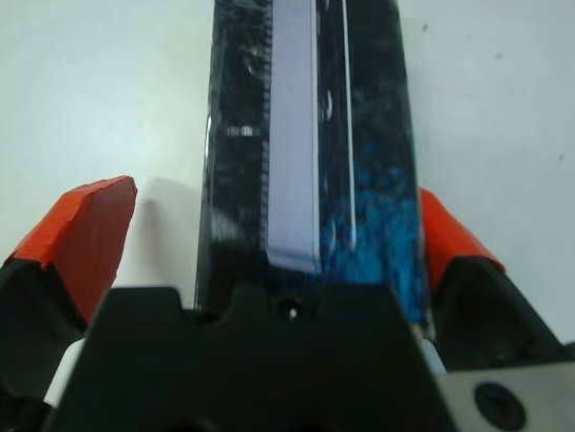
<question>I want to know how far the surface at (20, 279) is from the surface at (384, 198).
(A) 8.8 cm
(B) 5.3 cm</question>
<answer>A</answer>
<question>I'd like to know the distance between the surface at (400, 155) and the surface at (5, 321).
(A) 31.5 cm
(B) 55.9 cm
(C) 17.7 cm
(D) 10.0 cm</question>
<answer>D</answer>
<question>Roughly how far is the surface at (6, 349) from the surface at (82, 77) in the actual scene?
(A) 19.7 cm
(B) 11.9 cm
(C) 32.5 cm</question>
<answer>B</answer>
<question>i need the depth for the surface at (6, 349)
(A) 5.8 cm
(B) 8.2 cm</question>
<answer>A</answer>
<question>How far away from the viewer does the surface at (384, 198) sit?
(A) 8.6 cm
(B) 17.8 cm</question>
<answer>A</answer>
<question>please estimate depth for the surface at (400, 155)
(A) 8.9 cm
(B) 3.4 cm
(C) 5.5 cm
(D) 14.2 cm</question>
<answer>A</answer>
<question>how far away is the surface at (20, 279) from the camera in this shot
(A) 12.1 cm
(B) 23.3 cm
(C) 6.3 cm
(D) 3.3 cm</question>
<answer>C</answer>
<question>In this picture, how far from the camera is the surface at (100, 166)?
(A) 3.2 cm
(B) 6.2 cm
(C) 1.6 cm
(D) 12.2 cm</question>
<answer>D</answer>
